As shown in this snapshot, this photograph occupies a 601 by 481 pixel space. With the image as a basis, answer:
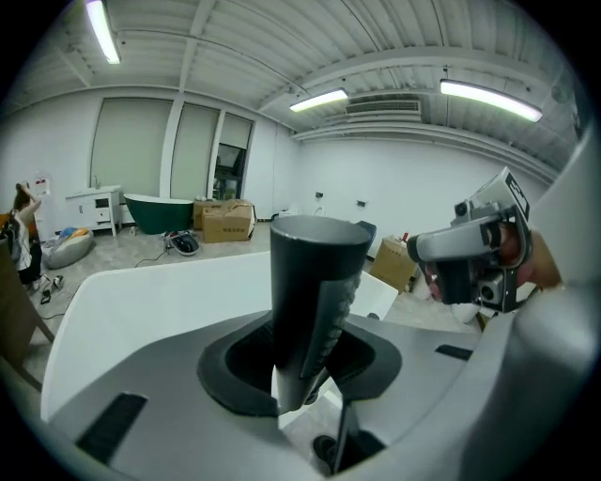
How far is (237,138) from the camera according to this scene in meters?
2.766

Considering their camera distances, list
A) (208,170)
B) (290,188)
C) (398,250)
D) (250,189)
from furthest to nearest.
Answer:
(290,188) → (250,189) → (208,170) → (398,250)

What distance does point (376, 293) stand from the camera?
71.6cm

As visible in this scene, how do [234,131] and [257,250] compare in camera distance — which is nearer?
[257,250]

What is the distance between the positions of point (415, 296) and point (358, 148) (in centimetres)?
311.9

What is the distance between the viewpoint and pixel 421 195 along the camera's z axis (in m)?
2.012

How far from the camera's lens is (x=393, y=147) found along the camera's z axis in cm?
217.5

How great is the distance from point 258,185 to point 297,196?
121.7 cm

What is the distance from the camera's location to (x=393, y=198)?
7.809 feet

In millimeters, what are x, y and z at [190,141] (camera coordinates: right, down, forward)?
(-2212, -2070, 2115)

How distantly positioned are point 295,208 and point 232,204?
2015mm

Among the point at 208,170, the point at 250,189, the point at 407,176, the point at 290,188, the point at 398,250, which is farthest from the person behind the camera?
the point at 290,188

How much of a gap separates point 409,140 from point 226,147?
3.851m

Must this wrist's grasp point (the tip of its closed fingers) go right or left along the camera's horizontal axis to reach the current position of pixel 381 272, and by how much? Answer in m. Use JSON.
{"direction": "right", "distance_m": 1.223}

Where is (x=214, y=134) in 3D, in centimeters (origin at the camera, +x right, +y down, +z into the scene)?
(-180.9, -233.2, 237.2)

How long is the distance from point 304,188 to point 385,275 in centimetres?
313.9

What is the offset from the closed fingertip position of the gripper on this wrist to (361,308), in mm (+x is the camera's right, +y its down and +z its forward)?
(291, 264, 493)

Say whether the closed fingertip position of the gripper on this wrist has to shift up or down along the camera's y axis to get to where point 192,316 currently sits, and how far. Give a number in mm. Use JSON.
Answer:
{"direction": "down", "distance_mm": 267}

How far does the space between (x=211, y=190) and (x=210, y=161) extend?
25.39 inches

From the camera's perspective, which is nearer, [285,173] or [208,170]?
[208,170]

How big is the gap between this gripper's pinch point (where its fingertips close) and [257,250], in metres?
2.224

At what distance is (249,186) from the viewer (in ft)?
11.150

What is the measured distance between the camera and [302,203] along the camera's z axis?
13.325ft

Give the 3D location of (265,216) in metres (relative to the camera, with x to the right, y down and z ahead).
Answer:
(-0.956, -0.745, 4.043)

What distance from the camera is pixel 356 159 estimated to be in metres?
2.782

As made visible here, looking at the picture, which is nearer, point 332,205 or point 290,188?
point 332,205

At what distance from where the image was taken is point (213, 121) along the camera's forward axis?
2229 mm
